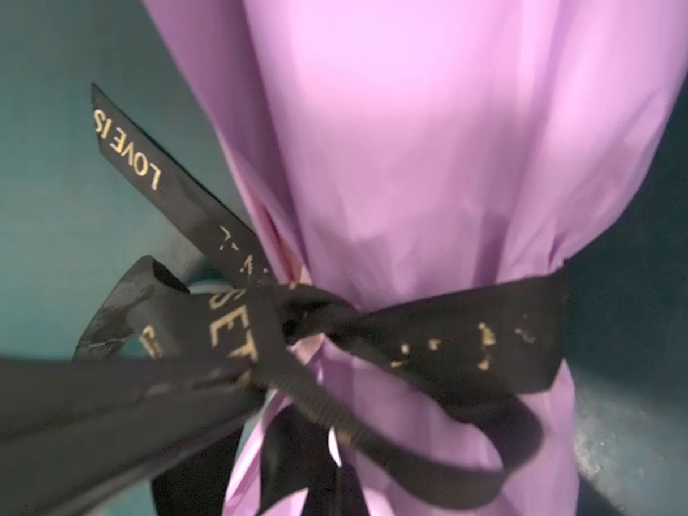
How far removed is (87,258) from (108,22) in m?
0.12

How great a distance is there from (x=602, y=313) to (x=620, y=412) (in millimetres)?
29

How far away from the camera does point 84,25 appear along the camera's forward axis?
0.19m

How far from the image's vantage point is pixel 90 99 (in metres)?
0.20

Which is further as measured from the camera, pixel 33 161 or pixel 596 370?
pixel 33 161

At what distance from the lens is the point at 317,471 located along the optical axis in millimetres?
92

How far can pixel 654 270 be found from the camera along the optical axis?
10.9 cm

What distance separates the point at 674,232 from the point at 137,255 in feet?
0.71

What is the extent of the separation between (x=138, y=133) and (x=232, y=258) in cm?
7.9

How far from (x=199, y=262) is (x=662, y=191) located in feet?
0.56

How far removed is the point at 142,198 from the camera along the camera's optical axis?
19.0cm

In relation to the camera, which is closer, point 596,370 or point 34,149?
point 596,370

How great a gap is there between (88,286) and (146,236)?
2.48 inches

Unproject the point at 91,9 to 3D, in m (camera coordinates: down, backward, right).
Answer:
(-0.116, -0.189, -0.126)

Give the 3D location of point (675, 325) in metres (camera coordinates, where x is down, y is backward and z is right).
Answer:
(0.018, -0.108, 0.092)

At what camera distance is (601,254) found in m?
0.11

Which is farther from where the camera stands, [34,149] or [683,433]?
[34,149]

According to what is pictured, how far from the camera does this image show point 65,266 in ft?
0.74

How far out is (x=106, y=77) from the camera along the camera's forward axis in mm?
190

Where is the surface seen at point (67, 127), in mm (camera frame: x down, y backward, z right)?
(-68, -208, -155)

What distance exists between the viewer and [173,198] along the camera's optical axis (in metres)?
0.18
